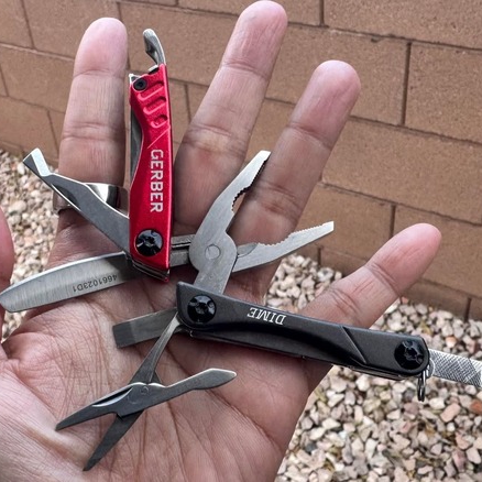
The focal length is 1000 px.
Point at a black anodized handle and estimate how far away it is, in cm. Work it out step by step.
Position in the image: (298, 333)
Edge pixels: (177, 307), (426, 364)
Size in the image = √((426 − 177)² + (364 − 307)²) = 255 px
Physical size ≈ 6.9 cm
Distance = focal length × physical size / size in the image = 1000 × 6.9 / 255 = 27.1 cm
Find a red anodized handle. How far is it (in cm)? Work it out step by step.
Position in the image: (151, 174)
Edge pixels: (151, 273), (157, 66)
Size in the image = √((157 − 151)² + (273 − 66)²) = 207 px
Physical size ≈ 5.8 cm
Distance = focal length × physical size / size in the image = 1000 × 5.8 / 207 = 28.0 cm
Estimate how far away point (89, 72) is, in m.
0.29
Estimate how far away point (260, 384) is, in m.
0.28
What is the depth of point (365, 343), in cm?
26.9
